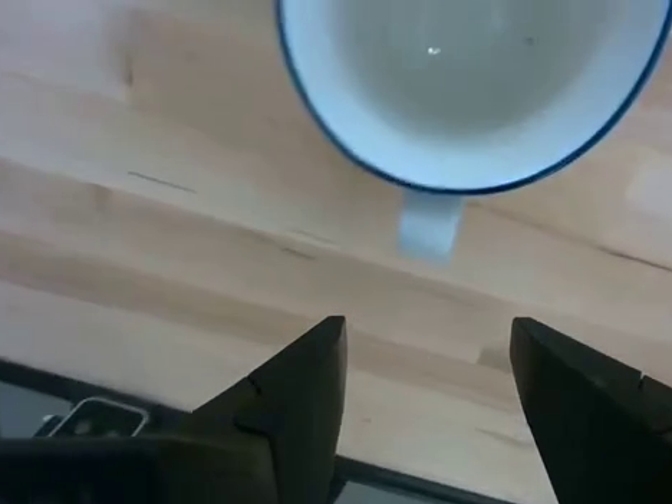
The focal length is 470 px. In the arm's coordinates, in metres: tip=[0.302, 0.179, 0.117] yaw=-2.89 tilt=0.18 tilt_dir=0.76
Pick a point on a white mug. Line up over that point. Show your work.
White mug: at (464, 92)
Where the gripper would land: (459, 184)
Offset right in the image ≈ 0.000 m
Offset up in the image ≈ 0.040 m
Image right, in the arm's axes = (cos(yaw), sin(yaw)) = (cos(-2.89), sin(-2.89)) = (-0.969, -0.249)
Image up, in the arm's axes = (-sin(yaw), cos(yaw)) = (0.249, -0.969)
Move = offset right × image right + offset up × image up = 0.000 × (-0.969, -0.249) + 0.040 × (0.249, -0.969) = (0.010, -0.039) m
Goal = tip + move = (0.302, 0.179) + (0.010, -0.039) = (0.312, 0.140) m
Length of the move = √(0.010² + (-0.039)²) = 0.040 m
Lined up before the move (within 0.02 m)? 0.040 ≥ 0.02, so no
